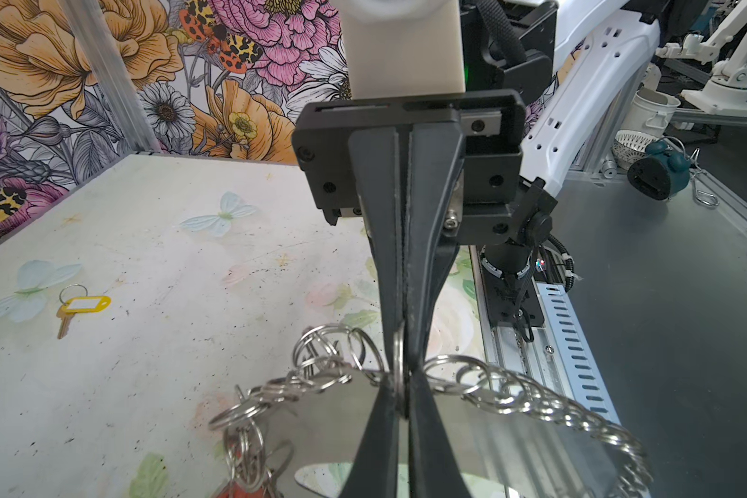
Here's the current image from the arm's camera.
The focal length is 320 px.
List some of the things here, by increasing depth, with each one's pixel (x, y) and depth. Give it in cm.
key with yellow tag: [74, 306]; 40.2 cm
yellow key tag: [86, 304]; 40.6 cm
white plastic basket: [628, 146]; 69.8 cm

